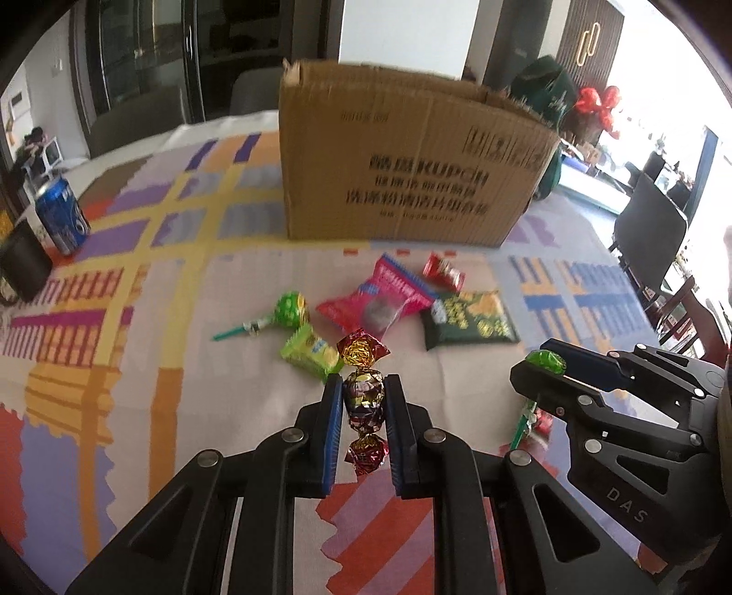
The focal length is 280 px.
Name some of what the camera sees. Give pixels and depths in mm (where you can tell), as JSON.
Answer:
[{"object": "dark green chip bag", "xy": [471, 318], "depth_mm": 215}, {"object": "cardboard box", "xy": [403, 170], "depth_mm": 197}, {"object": "blue can", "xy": [62, 215]}, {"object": "pink packet", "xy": [380, 298], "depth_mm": 202}, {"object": "cloth", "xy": [244, 397], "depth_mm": 173}, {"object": "green lollipop", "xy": [547, 362]}]

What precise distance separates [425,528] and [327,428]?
0.414ft

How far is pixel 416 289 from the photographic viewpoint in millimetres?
212

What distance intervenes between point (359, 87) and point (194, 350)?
219mm

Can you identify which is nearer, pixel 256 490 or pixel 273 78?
pixel 256 490

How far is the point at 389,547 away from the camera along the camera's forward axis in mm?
127

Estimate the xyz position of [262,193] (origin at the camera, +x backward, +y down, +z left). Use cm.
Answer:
(-30.1, -14.0, 12.0)

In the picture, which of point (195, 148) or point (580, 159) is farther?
point (580, 159)

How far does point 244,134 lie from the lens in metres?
0.42

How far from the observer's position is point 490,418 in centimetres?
18.0

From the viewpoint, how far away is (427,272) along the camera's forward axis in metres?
0.23

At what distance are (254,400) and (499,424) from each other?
0.18 meters

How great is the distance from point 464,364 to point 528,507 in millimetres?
166

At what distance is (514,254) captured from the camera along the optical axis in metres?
0.29

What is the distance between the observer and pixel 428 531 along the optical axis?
0.13 meters

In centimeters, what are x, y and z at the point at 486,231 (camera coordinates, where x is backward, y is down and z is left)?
(-26.1, -8.2, -12.7)

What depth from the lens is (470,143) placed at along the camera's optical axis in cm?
17.5
